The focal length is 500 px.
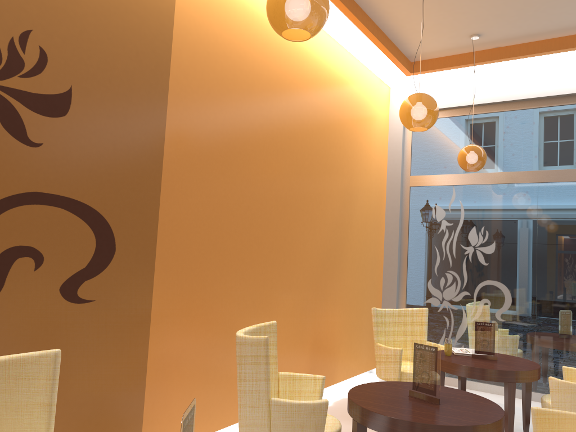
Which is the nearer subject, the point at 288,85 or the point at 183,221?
the point at 183,221

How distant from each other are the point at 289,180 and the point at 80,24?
7.68ft

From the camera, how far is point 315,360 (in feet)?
16.9

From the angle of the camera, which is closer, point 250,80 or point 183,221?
point 183,221

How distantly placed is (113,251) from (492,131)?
16.2 ft

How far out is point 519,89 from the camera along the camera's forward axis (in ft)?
19.6

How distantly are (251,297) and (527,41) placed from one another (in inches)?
165

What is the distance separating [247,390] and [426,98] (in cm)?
244

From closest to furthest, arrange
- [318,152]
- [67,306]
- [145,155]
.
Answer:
[67,306] → [145,155] → [318,152]

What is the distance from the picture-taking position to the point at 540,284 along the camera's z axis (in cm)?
573

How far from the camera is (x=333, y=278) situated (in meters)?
5.48

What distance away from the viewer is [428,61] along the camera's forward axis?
20.2 ft

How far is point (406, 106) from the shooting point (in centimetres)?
377

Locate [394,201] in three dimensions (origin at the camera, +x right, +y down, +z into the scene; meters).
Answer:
(1.43, -0.20, 6.69)

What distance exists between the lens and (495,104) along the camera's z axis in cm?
618

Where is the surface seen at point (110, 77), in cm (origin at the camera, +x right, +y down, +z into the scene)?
(-107, -84, 302)

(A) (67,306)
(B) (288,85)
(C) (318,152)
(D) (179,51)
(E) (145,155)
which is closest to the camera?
(A) (67,306)

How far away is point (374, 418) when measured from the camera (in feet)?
8.59

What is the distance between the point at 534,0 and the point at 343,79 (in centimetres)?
201

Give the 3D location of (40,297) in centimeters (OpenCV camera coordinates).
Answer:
(-131, 43, 264)

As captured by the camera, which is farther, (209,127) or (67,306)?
(209,127)

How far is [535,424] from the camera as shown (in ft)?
9.36

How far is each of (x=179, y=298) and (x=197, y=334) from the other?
339 mm
